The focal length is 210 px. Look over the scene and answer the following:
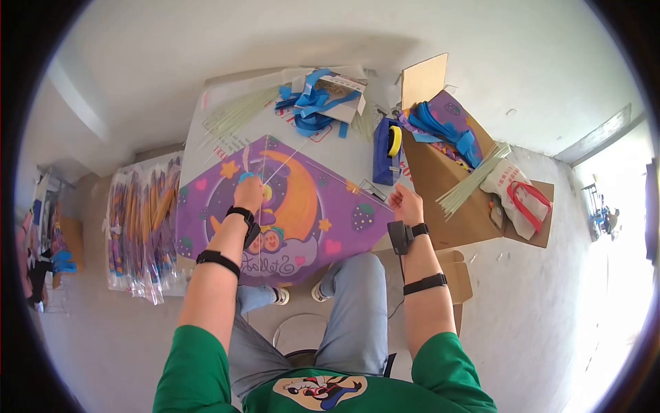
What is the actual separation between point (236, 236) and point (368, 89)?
0.745 meters

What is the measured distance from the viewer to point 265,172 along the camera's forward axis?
603 millimetres

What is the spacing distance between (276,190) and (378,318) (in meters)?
0.449

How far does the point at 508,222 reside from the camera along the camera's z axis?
0.656 m

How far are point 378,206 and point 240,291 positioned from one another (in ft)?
1.724

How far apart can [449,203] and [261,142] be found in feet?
2.088

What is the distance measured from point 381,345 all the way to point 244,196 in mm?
502

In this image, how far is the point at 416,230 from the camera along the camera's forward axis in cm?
42.2

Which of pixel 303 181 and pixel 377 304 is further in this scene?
pixel 303 181

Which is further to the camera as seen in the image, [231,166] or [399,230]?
[231,166]

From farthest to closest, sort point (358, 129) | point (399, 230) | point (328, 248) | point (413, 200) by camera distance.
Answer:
1. point (358, 129)
2. point (328, 248)
3. point (413, 200)
4. point (399, 230)

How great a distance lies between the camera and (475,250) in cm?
114.2

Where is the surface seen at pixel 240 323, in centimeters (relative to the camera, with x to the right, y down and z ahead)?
(-26.5, 30.8, 47.7)

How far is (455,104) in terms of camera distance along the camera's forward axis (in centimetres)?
77.4

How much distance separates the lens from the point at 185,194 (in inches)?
21.19

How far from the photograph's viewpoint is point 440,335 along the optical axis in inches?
11.05

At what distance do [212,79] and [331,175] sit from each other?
69.3 centimetres

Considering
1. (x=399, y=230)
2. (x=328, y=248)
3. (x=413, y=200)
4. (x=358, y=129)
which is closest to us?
(x=399, y=230)

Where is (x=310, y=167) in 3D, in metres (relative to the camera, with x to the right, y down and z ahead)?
(-0.083, -0.133, 0.630)

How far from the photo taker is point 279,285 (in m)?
0.584

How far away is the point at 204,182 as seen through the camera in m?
0.559

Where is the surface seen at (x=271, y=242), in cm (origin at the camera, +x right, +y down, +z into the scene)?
(-17.9, 8.4, 55.6)
